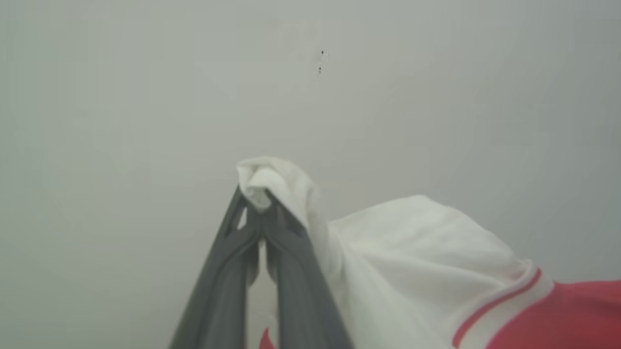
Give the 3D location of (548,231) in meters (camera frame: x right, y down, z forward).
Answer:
(0.460, 0.110, 0.671)

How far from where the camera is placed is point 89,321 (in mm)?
509

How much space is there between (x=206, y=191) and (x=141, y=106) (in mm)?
166

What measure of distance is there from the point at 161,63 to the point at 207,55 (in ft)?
0.236

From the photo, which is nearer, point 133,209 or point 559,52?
point 133,209

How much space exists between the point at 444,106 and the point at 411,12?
0.567ft

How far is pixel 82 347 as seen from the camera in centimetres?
51.3

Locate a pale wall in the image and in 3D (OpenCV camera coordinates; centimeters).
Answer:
(53,67), at (-38.8, -16.3, 44.3)

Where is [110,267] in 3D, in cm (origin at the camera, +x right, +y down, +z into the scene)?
(-32.5, 15.2, 50.2)

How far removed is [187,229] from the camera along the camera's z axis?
51.7 centimetres

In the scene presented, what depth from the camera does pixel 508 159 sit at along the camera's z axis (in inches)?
25.10

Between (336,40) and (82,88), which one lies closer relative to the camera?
(82,88)

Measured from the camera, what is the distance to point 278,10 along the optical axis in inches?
20.25

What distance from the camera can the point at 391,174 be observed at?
1.907 feet

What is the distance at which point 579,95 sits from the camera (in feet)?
2.181

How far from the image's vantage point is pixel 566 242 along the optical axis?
0.683 meters

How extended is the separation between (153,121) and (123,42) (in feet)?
0.421

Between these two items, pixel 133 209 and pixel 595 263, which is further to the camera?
pixel 595 263
